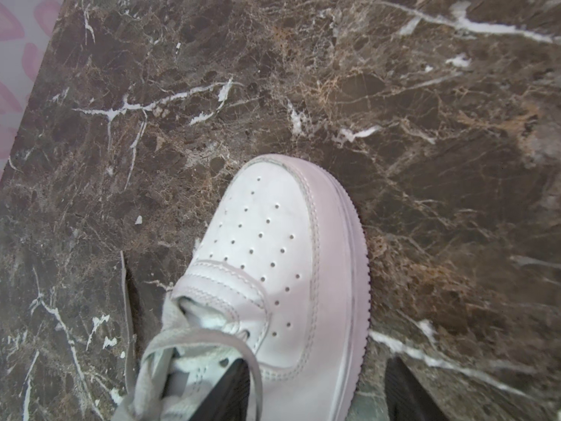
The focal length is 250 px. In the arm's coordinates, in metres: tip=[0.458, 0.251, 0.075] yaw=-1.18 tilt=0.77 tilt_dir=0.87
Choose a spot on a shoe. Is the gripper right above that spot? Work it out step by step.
Shoe: pixel (268, 301)
Where the gripper would land: (338, 352)
Error right in the image ≈ -0.022 m
Error up in the image ≈ 0.023 m
Image right, in the arm's axes = (cos(yaw), sin(yaw)) = (cos(-1.18), sin(-1.18)) = (0.381, -0.925)
Image up, in the arm's axes = (-sin(yaw), cos(yaw)) = (0.925, 0.381)
Move = error right · image right + error up · image up = -0.022 · (0.381, -0.925) + 0.023 · (0.925, 0.381) = (0.013, 0.029) m
Target = tip + move = (0.458, 0.251) + (0.013, 0.029) = (0.471, 0.280) m
Length of the move = √(0.013² + 0.029²) = 0.032 m
Lined up (within 0.02 m)? 0.032 ≥ 0.02, so no
